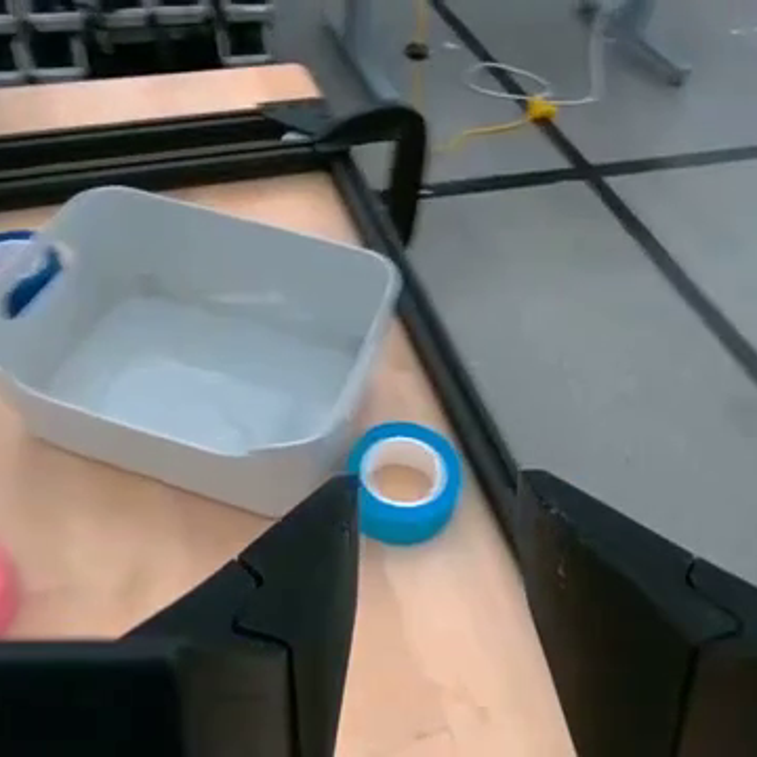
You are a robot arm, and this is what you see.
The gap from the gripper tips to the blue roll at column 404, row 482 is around 0.255 m.
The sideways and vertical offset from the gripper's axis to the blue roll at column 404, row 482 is 0.007 m to the right and 0.121 m down.
